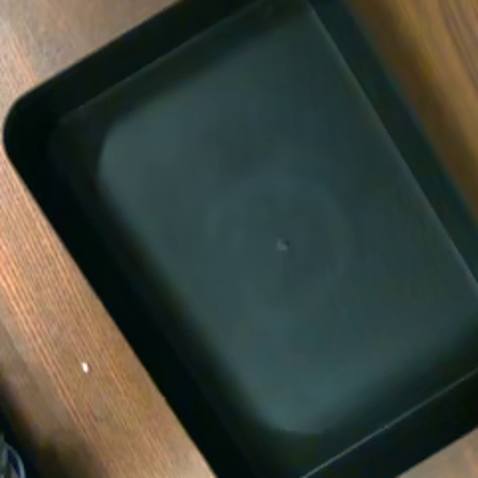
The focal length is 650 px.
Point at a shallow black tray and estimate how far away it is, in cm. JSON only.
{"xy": [223, 155], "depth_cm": 36.4}
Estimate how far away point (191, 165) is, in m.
0.363
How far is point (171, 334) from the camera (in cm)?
36.9
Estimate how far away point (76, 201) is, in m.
0.360
